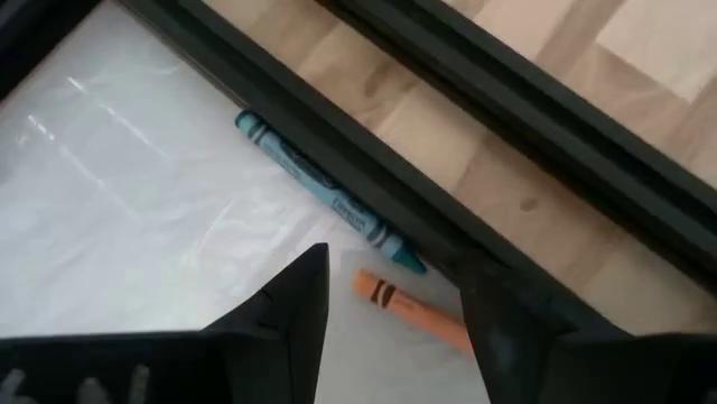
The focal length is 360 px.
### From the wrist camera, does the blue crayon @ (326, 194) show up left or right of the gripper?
Left

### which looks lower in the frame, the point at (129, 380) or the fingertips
The point at (129, 380)

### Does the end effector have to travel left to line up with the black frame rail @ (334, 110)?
Yep

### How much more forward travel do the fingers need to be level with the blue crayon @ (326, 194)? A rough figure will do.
Roughly 4 cm

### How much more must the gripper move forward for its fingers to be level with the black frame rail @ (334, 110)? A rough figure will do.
Roughly 4 cm

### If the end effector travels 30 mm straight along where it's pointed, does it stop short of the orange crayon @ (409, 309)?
Nope

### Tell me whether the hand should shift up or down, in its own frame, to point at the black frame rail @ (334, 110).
Up

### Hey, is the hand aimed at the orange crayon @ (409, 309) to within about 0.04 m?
Yep

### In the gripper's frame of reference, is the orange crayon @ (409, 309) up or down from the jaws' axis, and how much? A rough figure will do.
3 cm down

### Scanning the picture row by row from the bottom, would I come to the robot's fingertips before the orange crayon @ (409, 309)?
Nope

